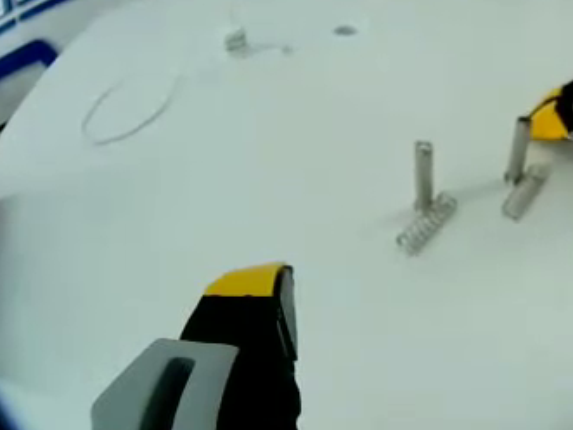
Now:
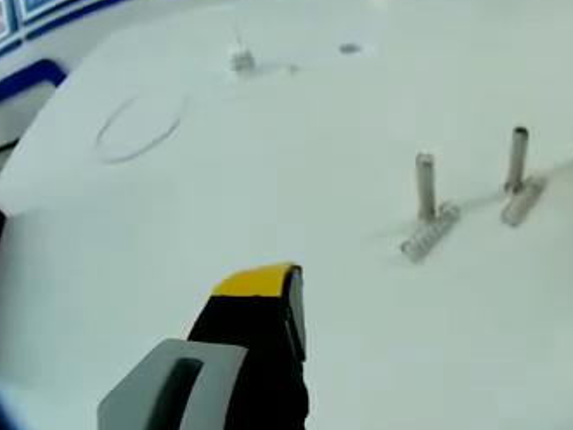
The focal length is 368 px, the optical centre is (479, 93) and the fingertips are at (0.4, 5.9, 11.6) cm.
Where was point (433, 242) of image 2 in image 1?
[430, 234]
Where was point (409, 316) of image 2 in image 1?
[406, 312]
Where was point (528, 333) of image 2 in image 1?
[529, 332]
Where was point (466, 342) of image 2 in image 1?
[465, 340]
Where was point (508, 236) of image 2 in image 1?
[507, 229]
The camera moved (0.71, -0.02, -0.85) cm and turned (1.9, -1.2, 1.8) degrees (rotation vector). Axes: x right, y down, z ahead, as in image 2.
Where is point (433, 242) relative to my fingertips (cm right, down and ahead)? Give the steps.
In image 1: (430, 234)
Lens distortion: small
With the camera's turn undone = (430, 234) rotated by (-1.9, 1.2, -1.8) degrees = (442, 249)
Shift in x = 442 - 433 = 9 px, too small to triangulate
Estimated depth ≈ 24.6 cm
Right of the camera ≈ -3.3 cm
Down from the camera ≈ 10.6 cm
From the fingertips = (right, down, depth) - fingertips = (-3.3, 10.6, 24.6) - (0.4, 5.9, 11.6) = (-3.7, 4.7, 13.0) cm
If I closed now, would that point be between the fingertips? no
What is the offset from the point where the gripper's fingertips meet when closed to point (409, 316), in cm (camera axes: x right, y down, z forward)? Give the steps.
In image 1: (406, 312)
Lens distortion: too large to triangulate
Estimated depth ≈ 19.2 cm
Right of the camera ≈ -4.3 cm
Down from the camera ≈ 13.6 cm
From the fingertips = (right, down, depth) - fingertips = (-4.3, 13.6, 19.2) - (0.4, 5.9, 11.6) = (-4.7, 7.7, 7.6) cm
If I closed now, would that point be between the fingertips? no
